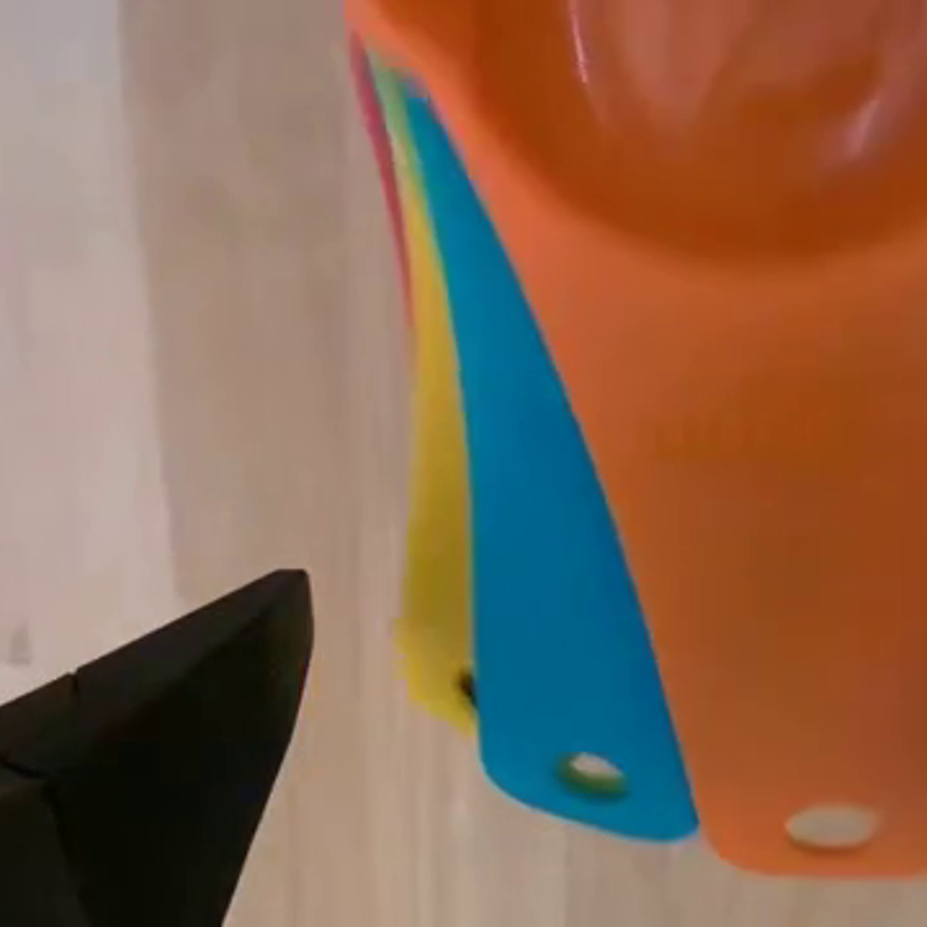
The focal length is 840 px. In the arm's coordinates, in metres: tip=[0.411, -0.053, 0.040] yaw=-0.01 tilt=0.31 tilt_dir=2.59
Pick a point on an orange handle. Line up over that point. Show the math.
Orange handle: at (814, 490)
Going straight down, the gripper lands at: (614, 617)
Offset right in the picture ≈ 0.023 m
Offset up in the picture ≈ 0.023 m
Picture right, in the arm's axes = (cos(yaw), sin(yaw)) = (cos(-0.01), sin(-0.01)) = (1.000, -0.010)
Picture up, in the arm's axes = (-sin(yaw), cos(yaw)) = (0.010, 1.000)
Move = offset right · picture right + offset up · picture up = 0.023 · (1.000, -0.010) + 0.023 · (0.010, 1.000) = (0.023, 0.023) m
New position = tip + move = (0.411, -0.053) + (0.023, 0.023) = (0.434, -0.030) m
Distance to move = √(0.023² + 0.023²) = 0.033 m
Lined up before the move (within 0.02 m)? 0.033 ≥ 0.02, so no
